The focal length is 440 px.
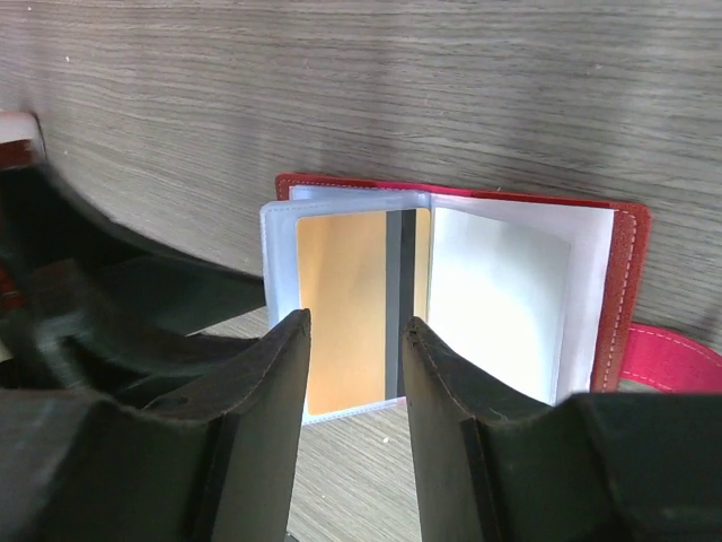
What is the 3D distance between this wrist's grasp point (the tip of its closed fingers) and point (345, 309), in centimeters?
2.8

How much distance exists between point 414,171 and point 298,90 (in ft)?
0.228

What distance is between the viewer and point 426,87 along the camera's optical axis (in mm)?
168

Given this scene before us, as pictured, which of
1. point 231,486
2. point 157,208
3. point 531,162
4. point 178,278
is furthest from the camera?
point 157,208

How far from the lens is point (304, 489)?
11.22 inches

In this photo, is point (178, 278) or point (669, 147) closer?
point (669, 147)

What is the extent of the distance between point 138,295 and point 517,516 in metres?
0.170

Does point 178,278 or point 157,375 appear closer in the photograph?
point 157,375

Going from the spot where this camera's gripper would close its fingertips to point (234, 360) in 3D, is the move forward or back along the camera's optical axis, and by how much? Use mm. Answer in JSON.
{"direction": "back", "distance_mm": 50}

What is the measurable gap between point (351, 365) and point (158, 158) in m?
0.191

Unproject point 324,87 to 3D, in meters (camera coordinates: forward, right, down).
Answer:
(0.194, -0.017, -0.081)

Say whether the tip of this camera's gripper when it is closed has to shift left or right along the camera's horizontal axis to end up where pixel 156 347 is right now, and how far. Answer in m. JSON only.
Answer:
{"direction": "left", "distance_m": 0.059}

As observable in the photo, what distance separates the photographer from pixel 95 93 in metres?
0.299

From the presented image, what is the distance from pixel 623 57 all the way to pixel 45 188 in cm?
18.4

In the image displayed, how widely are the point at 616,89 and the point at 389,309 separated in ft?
0.357

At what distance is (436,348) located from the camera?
4.31 inches

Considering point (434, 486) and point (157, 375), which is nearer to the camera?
point (434, 486)

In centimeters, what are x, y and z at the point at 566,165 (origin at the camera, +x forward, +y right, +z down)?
(14.8, 6.9, -3.5)

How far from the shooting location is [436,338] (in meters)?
0.119

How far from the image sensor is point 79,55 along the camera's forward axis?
0.298 m

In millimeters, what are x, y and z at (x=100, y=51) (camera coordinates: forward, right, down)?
(283, -169, -142)

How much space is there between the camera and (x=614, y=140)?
138 mm

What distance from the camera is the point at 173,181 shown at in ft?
0.903

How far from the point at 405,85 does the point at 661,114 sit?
0.288ft

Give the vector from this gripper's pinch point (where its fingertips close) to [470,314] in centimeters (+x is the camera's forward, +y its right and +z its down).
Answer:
(2.4, 4.5, -0.1)

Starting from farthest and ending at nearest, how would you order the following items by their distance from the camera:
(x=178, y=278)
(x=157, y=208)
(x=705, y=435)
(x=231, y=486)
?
(x=157, y=208) > (x=178, y=278) > (x=231, y=486) > (x=705, y=435)

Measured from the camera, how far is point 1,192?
0.135 metres
